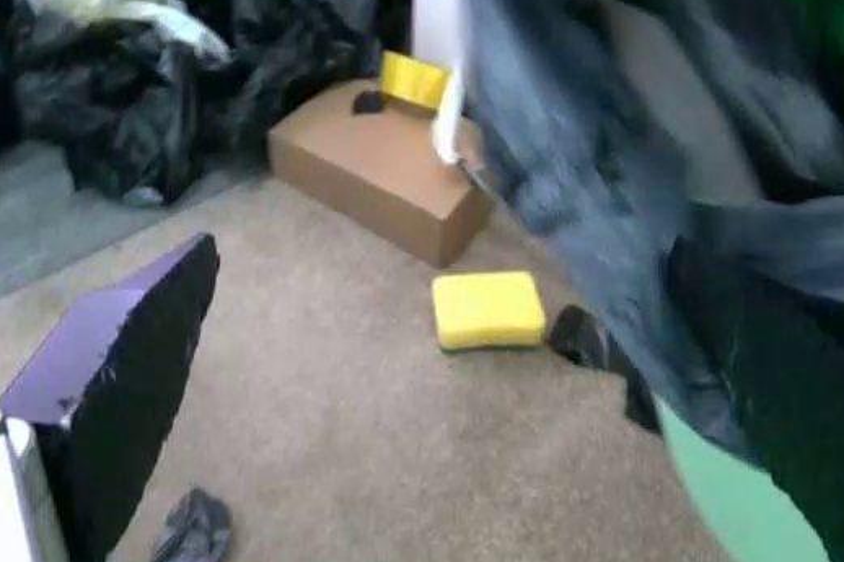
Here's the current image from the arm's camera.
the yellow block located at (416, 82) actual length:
96 mm
